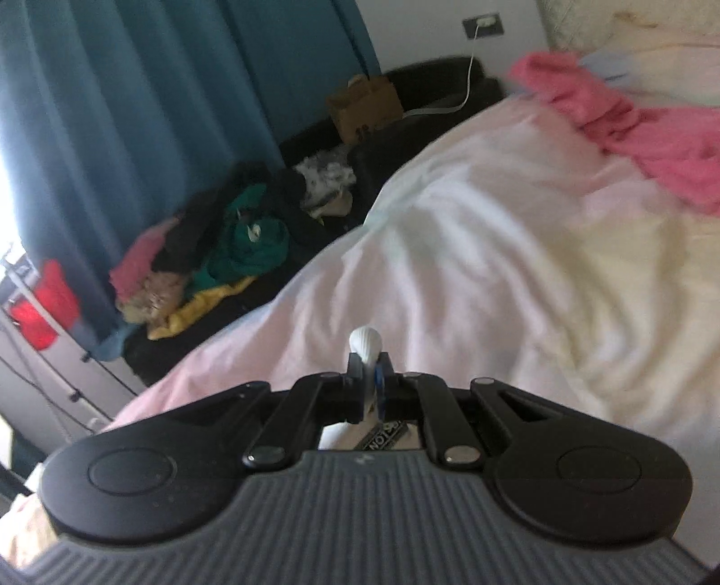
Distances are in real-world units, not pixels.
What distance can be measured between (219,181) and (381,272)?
1.08 meters

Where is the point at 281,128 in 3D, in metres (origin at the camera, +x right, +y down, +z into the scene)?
(-0.345, -0.619, 1.219)

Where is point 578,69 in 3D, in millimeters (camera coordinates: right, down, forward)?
(339, -340, 370)

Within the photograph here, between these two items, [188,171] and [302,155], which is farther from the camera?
[302,155]

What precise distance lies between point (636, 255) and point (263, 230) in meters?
0.80

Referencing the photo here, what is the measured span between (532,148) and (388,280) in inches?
10.03

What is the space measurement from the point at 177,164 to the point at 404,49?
1066 mm

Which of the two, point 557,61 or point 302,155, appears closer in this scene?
point 557,61

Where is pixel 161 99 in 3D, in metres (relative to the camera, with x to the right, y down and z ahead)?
(-0.751, -0.669, 0.914)

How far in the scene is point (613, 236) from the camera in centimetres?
27.5

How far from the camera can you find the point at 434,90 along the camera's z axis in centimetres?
108.2

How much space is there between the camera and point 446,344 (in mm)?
259

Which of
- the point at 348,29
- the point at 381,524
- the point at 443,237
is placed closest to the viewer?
the point at 381,524

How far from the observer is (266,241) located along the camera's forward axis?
2.702 feet

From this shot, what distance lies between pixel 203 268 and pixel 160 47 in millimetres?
888

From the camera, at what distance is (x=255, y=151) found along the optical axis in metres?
1.19

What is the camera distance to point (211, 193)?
1.02m

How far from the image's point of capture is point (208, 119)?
3.434 ft

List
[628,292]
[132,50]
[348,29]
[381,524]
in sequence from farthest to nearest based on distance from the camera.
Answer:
[348,29] > [132,50] > [628,292] > [381,524]

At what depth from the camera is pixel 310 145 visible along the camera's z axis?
126.2 cm

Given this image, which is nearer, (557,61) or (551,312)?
(551,312)

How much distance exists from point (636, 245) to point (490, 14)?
107.4 cm

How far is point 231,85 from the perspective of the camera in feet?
3.41
